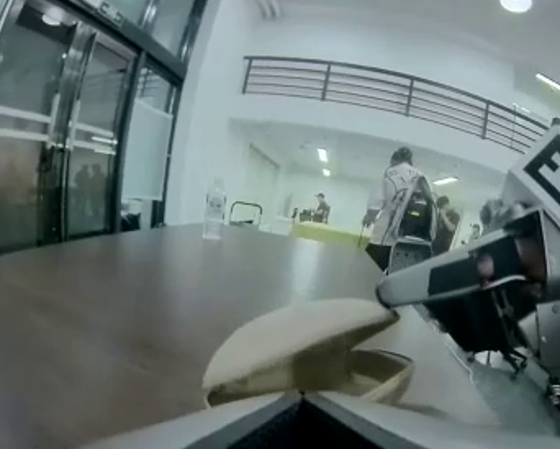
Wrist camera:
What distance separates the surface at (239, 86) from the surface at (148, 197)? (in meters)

It comes to 2.71 m.

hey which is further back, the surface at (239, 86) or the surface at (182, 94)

It would be the surface at (239, 86).

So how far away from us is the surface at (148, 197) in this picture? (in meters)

3.36 m, roughly.

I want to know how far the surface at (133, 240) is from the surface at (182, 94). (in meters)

Somewhere around 3.62 m.

